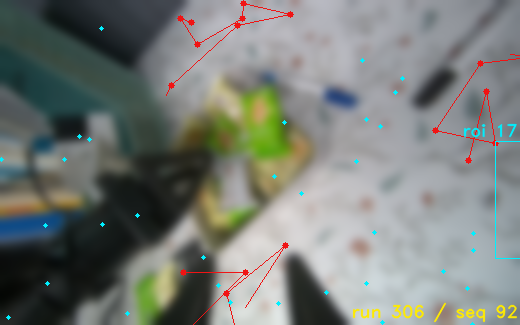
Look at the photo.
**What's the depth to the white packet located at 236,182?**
Approximately 24.2 centimeters.

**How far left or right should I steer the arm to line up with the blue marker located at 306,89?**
About 7.3 centimeters right, I think.

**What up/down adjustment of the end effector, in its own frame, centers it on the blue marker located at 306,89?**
The blue marker located at 306,89 is 5.6 centimeters up.

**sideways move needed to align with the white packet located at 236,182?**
About 2.2 centimeters left.

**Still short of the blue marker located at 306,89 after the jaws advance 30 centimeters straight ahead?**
No

